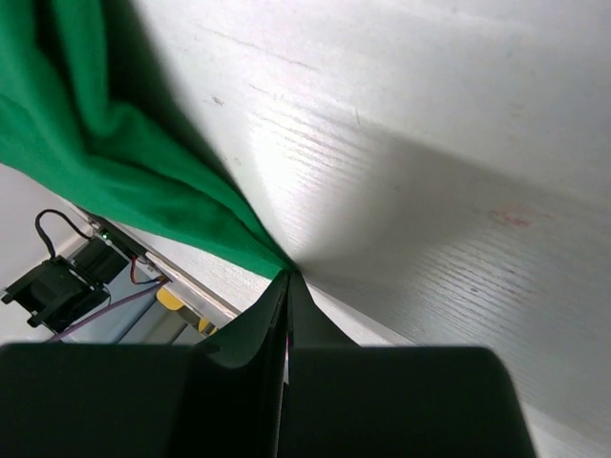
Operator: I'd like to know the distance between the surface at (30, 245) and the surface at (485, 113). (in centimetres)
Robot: 96.2 centimetres
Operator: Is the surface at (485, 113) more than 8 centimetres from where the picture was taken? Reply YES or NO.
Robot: NO
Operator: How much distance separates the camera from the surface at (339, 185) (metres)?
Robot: 0.080 metres
